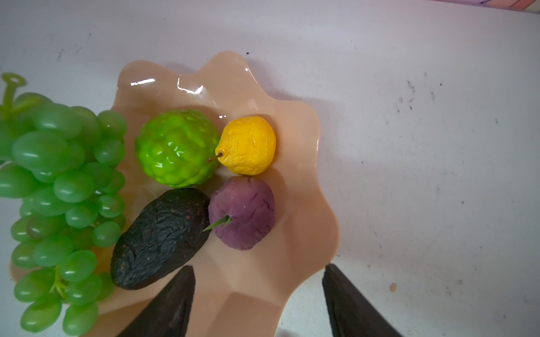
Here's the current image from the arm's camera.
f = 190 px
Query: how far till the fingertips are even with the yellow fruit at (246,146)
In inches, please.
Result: 3.3 inches
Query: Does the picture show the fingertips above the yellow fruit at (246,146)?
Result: no
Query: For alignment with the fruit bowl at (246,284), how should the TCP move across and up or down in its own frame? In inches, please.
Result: 0.4 inches to the left, then 2.6 inches down
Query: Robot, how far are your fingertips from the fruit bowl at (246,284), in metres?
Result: 0.078 metres
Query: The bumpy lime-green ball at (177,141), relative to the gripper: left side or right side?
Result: left
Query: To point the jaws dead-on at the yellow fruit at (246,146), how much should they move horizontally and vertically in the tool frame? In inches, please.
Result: 0.4 inches to the left, then 1.3 inches up
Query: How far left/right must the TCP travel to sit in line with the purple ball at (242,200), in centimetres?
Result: 1.2 centimetres to the left
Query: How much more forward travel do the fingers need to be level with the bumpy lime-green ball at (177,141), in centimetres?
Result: 8.3 centimetres
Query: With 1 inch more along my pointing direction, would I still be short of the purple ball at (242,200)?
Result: yes
